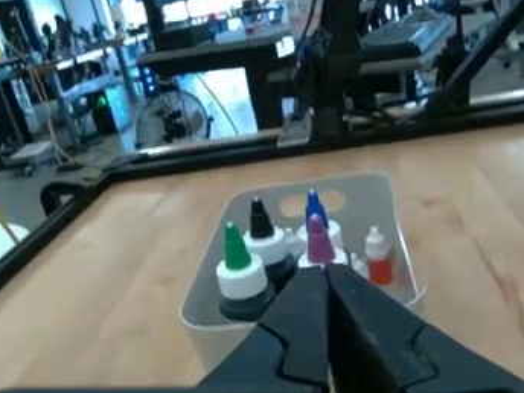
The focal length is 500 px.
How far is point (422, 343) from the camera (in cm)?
6.9
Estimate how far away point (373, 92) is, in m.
1.002
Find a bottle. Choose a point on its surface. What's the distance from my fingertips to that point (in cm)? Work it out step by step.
Where the fingertips would meet: at (319, 277), depth ≈ 11.0 cm
Bottle: at (247, 293), depth ≈ 27.5 cm
Forward = object depth - fingertip depth = 27.5 - 11.0 = 16.5 cm
Right of the fingertips ≈ -2.5 cm
Down from the fingertips ≈ 3.7 cm
Straight-line distance = √(forward² + right² + down²) = √(16.5² + (-2.5)² + 3.7²) = 17.1 cm
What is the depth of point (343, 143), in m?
0.743
